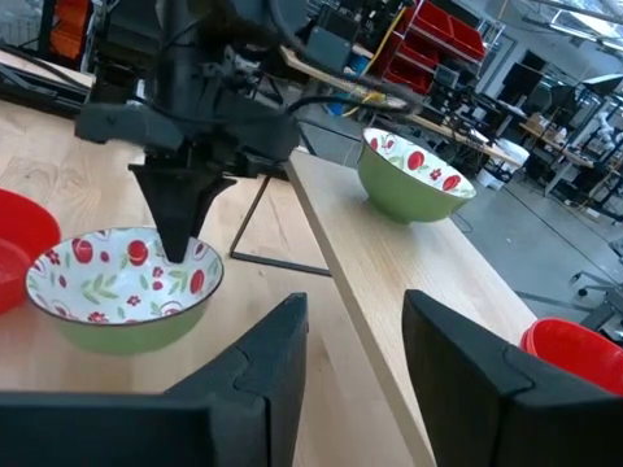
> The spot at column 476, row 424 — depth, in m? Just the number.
0.07
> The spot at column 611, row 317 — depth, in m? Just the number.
2.18
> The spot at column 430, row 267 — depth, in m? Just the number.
0.35
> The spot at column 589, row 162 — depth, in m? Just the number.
4.84
